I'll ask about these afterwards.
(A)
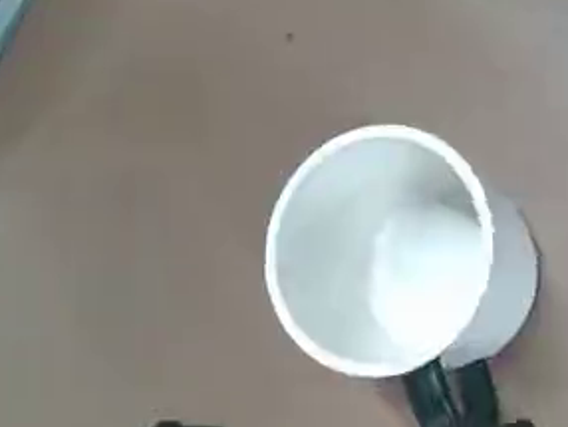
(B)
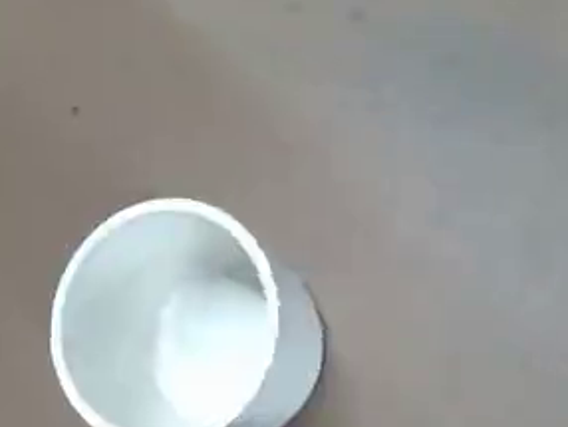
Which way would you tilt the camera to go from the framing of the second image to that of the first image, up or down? down
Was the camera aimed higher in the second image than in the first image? yes
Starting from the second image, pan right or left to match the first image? left
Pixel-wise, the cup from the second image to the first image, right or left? right
